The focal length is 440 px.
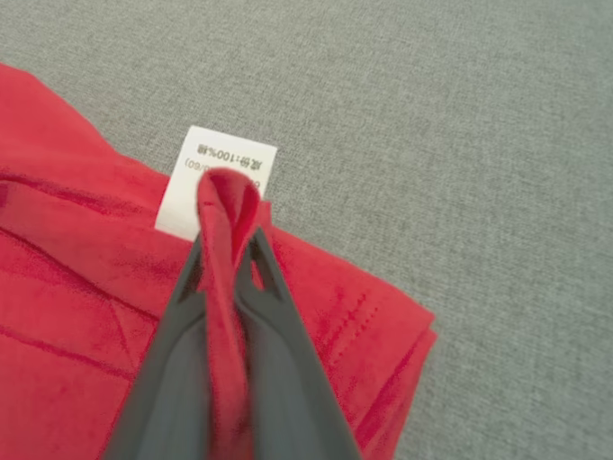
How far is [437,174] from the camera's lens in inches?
6.87

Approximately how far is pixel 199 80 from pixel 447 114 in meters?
0.106

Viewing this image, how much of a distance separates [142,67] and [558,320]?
183mm

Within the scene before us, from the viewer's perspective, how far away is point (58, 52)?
0.615ft

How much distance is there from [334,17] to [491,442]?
0.197m

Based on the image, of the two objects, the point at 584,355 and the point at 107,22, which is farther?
the point at 107,22

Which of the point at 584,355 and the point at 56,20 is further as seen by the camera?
the point at 56,20

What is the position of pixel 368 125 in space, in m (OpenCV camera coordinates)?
(0.024, -0.042, 0.184)

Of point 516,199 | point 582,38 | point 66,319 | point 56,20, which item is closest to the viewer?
point 66,319

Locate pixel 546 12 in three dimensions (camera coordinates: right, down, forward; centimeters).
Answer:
(13.2, -12.1, 26.3)

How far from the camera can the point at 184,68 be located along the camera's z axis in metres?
0.192

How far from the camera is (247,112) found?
181mm

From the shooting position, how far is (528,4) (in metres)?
0.267

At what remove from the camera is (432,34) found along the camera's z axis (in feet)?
0.759

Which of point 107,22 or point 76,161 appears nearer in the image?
point 76,161

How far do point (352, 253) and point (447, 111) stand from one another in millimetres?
84

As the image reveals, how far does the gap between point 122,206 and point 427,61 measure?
160 mm

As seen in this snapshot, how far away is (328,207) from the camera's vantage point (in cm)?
16.0

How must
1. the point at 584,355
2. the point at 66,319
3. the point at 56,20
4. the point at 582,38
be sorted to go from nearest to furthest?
the point at 66,319
the point at 584,355
the point at 56,20
the point at 582,38

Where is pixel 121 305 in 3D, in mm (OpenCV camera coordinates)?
(-53, 22, 122)

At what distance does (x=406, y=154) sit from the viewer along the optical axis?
178 millimetres

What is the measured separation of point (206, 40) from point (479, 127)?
0.127m

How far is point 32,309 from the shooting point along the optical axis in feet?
0.385
